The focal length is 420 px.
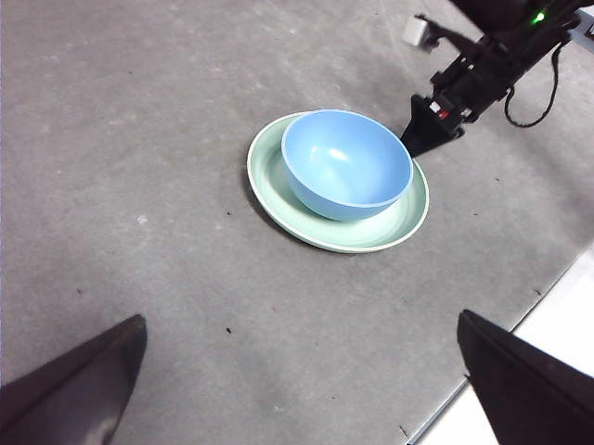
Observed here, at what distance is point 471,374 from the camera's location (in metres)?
0.113

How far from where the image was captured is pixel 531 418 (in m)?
0.088

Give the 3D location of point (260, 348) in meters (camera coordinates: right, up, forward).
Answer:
(-0.036, -0.103, 0.345)

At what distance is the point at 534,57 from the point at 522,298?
0.236 meters

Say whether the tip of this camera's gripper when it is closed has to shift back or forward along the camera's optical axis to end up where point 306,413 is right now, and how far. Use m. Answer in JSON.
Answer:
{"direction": "forward", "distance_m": 0.199}

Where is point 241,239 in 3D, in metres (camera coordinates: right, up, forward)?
(-0.060, -0.016, 0.404)

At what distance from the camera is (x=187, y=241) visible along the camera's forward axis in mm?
390

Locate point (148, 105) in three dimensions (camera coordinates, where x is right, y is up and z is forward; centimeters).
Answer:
(-18.0, 13.7, 49.1)

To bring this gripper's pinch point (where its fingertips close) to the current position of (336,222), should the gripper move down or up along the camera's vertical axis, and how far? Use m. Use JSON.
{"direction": "up", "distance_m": 0.031}

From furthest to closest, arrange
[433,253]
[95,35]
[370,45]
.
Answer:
[370,45] > [95,35] > [433,253]

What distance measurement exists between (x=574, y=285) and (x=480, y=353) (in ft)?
1.419

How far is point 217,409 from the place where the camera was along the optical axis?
0.312 metres

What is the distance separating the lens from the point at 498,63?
16.12 inches

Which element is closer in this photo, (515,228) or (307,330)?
(307,330)

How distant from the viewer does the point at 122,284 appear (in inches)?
13.93

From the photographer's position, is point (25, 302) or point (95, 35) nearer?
point (25, 302)

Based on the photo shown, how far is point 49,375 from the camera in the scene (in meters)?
0.088

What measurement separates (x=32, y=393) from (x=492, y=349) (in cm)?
9.8

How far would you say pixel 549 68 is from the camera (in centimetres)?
76.3

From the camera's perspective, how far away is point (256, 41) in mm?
618

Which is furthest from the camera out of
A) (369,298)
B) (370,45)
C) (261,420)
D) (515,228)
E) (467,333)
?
(370,45)

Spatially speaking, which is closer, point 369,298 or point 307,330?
point 307,330

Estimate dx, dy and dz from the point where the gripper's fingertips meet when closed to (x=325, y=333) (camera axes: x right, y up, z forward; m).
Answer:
(0.017, -0.066, 0.241)

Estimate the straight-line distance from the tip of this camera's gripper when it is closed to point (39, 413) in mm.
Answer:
67

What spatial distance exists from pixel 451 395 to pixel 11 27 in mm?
648

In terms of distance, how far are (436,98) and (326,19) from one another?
0.332m

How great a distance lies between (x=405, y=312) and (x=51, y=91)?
44.8cm
